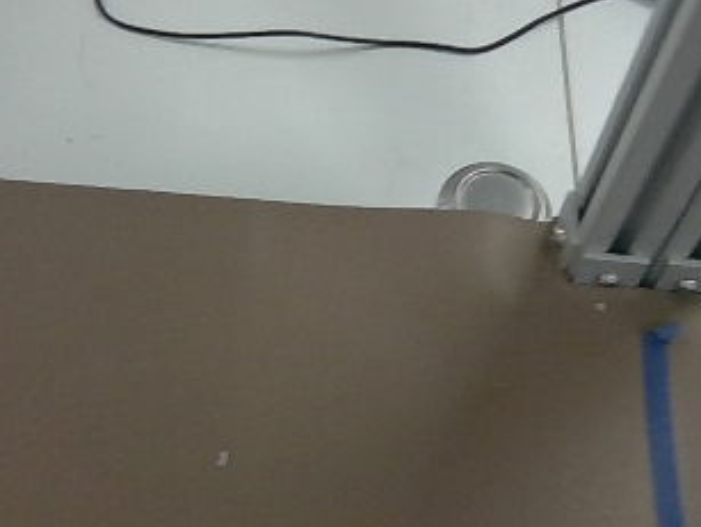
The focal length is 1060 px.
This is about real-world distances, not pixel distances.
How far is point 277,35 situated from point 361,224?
0.214 meters

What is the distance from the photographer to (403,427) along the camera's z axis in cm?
38.2

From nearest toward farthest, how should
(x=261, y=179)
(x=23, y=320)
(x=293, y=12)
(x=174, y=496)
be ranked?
(x=174, y=496) < (x=23, y=320) < (x=261, y=179) < (x=293, y=12)

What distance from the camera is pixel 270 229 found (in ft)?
1.364

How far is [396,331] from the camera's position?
0.398 metres

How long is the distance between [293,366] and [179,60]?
0.830 ft

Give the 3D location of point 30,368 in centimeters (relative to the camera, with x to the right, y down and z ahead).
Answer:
(-11.3, 3.7, 38.9)

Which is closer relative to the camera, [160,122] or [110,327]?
[110,327]

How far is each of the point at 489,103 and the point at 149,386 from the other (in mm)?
275

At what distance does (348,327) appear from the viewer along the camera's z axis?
399 mm

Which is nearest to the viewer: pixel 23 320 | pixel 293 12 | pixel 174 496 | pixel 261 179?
pixel 174 496

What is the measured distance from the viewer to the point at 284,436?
1.248 ft

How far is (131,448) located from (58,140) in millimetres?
233

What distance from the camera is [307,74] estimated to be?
1.911ft

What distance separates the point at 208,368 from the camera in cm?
39.0

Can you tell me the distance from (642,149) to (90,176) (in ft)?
0.986

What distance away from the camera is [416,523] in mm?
368

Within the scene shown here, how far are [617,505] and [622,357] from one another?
0.056 metres

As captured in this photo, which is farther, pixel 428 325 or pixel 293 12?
pixel 293 12

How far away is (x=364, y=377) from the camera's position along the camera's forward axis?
391mm

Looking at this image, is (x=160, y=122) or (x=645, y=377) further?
(x=160, y=122)

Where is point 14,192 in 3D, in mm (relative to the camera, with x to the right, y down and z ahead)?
(-129, -28, 418)

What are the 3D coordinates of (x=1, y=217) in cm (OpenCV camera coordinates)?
(-13.3, -1.8, 41.3)
